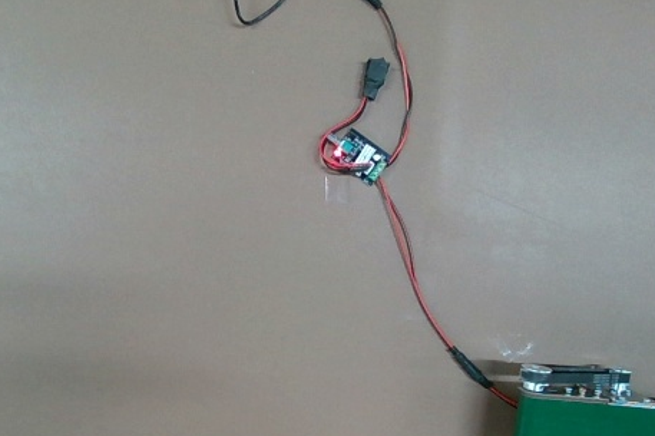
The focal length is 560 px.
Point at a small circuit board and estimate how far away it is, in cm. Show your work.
Location: (356, 148)
Opposite edges: (339, 141), (382, 172)
Apparent size = √((382 - 339)² + (172 - 141)²) = 53 px
Physical size ≈ 5.2 cm
Depth = focal length · physical size / apparent size = 560 · 5.2 / 53 = 54.9 cm
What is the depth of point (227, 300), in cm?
57.1
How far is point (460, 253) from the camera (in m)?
0.569
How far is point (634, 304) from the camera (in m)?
0.580
